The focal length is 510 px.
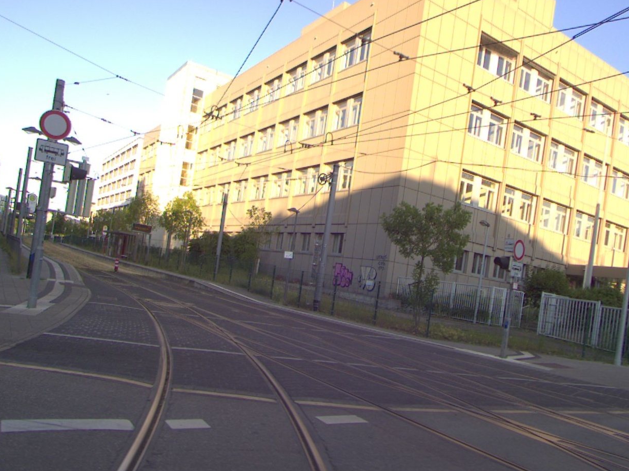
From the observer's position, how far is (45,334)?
317 inches

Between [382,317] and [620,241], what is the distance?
3807 cm

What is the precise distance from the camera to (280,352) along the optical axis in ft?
33.0

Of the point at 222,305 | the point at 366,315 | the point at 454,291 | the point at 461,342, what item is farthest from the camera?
the point at 454,291

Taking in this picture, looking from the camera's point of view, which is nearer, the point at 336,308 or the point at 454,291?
the point at 336,308

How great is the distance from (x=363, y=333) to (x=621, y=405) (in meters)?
8.50

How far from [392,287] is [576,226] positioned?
69.3ft

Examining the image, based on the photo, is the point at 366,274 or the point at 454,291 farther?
the point at 366,274

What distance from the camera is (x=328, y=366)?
9195 millimetres

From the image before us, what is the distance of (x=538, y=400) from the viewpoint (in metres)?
8.84

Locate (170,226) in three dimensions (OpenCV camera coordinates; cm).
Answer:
(-1225, -69, 4322)

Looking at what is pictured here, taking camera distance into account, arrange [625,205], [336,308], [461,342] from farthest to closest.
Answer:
[625,205] → [336,308] → [461,342]

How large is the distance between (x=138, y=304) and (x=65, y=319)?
562cm

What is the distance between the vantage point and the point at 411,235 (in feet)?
64.0

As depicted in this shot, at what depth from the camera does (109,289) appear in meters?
20.0

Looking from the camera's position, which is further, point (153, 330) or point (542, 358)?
point (542, 358)

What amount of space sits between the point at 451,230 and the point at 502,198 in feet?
61.9

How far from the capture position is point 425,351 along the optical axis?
14.2m

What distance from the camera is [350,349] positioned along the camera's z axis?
12333 mm

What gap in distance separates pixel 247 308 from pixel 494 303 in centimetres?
1326

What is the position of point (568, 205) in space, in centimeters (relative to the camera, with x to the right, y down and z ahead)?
(2075, -232, 4182)

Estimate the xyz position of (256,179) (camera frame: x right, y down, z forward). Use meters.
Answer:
(-5.75, -5.27, 50.21)

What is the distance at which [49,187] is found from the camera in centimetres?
1759
